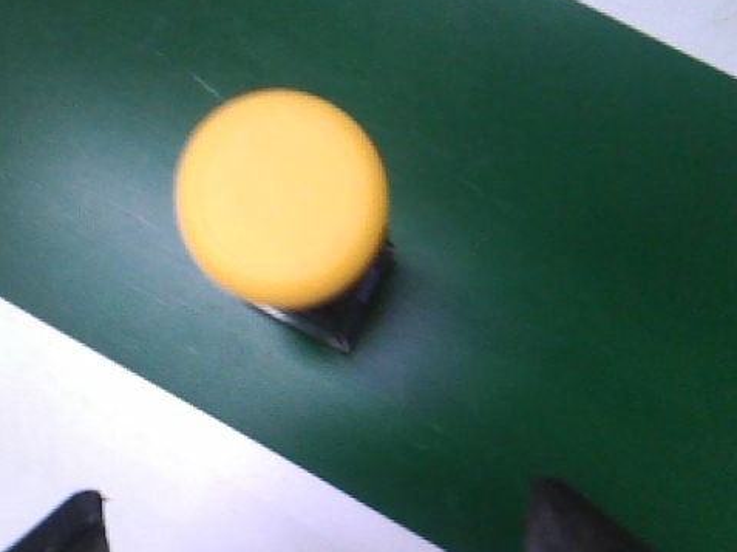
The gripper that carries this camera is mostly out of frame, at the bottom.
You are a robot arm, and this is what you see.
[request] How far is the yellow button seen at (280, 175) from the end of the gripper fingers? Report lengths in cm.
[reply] Roughly 5.6 centimetres
